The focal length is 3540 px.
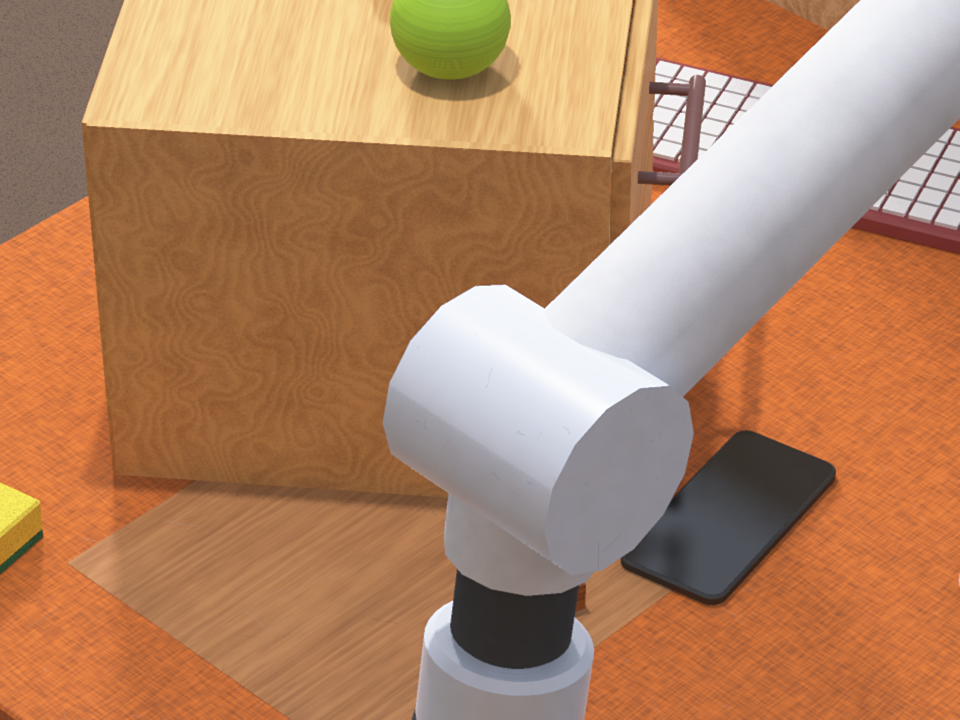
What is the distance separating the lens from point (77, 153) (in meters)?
3.750

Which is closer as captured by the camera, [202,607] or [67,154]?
[202,607]

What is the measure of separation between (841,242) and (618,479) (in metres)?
0.844

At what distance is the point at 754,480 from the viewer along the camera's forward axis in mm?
2243

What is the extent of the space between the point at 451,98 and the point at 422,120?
0.094 feet

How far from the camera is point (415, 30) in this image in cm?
209.4

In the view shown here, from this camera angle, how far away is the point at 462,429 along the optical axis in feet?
5.381

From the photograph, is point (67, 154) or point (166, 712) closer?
point (166, 712)

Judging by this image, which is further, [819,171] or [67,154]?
[67,154]

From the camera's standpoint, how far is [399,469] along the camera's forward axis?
87.94 inches

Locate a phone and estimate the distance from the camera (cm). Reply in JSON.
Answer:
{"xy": [730, 517], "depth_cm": 221.5}

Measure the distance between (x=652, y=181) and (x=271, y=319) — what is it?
248mm

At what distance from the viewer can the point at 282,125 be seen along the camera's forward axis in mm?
2095

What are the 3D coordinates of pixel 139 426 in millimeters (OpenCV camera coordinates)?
(-215, 42, 2235)

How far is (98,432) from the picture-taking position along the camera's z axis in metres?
2.297

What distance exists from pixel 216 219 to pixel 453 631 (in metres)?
0.477

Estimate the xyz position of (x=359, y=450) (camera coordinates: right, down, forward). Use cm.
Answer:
(-7.6, 5.7, 222.8)

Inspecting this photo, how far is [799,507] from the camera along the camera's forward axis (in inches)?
87.50
